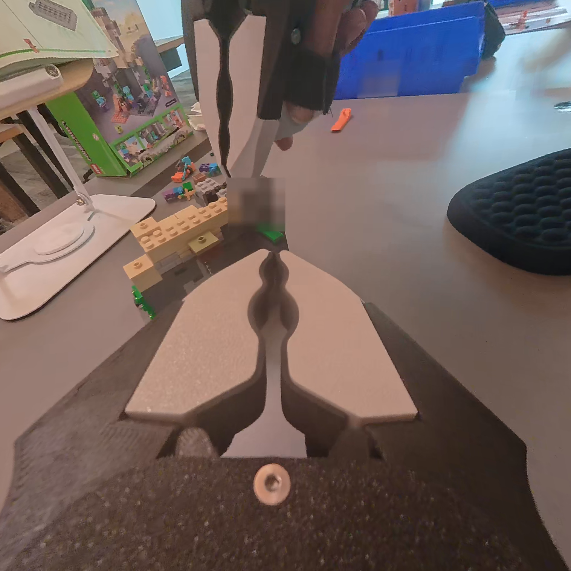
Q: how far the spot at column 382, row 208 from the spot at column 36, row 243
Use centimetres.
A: 43.3 cm
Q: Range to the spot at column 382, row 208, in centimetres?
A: 32.6 cm
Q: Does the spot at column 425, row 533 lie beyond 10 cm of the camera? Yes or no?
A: no
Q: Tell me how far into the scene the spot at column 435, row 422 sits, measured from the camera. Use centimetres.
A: 6.5 cm
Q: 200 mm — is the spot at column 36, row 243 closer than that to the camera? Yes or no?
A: no
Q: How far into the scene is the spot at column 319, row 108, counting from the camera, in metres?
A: 0.169 m
